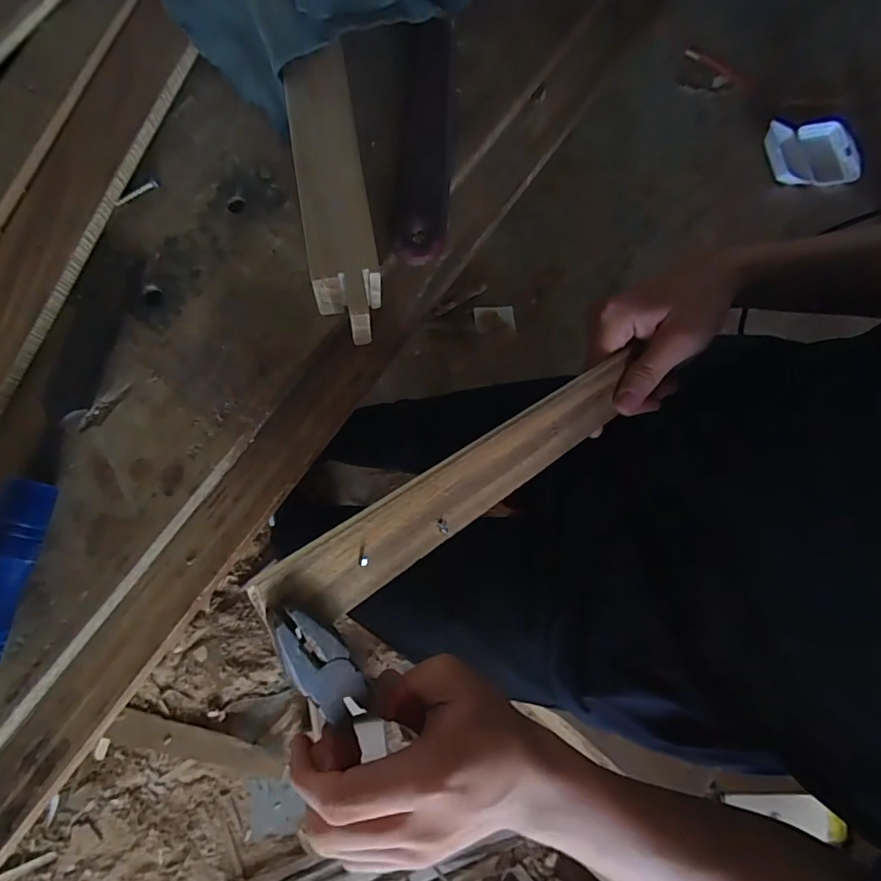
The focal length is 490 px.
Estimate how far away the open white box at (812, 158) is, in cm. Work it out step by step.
Edge pixels: (765, 154), (860, 154)
True size ≈ 24.9 cm
Size in the image = 860 − 765 = 95 px
Depth = focal length × true size / size in the image = 490 × 24.9 / 95 = 128.4 cm
